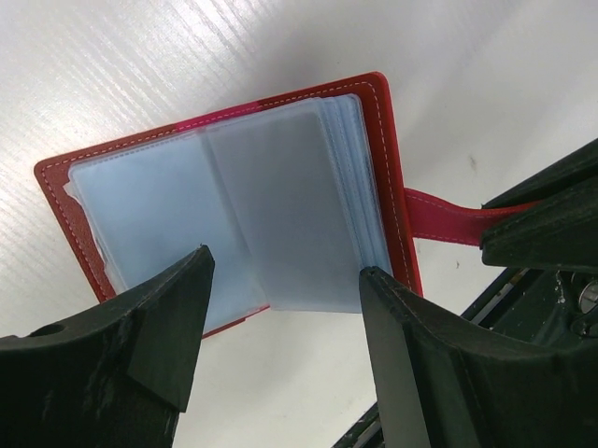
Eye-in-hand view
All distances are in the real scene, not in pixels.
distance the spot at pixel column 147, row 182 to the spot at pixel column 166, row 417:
0.088 m
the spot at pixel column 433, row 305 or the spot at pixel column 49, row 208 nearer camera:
The spot at pixel column 433, row 305
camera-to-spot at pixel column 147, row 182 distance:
0.147 m
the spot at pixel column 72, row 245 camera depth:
0.156 m
